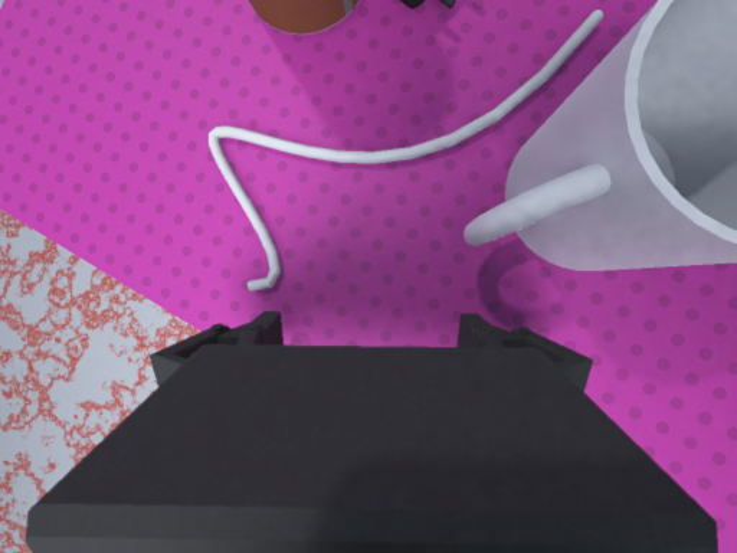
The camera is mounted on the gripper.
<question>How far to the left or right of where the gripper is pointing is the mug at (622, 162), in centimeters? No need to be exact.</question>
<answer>right: 7</answer>
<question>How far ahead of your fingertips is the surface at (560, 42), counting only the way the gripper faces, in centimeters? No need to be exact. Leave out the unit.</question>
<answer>5</answer>
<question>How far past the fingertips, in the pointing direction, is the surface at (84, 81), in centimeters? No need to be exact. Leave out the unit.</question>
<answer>8</answer>
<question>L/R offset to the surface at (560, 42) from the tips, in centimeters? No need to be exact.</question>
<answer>right: 10</answer>
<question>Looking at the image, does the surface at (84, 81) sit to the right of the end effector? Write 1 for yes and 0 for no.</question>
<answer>0</answer>
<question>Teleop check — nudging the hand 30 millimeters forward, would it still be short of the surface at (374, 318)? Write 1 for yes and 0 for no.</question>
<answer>0</answer>
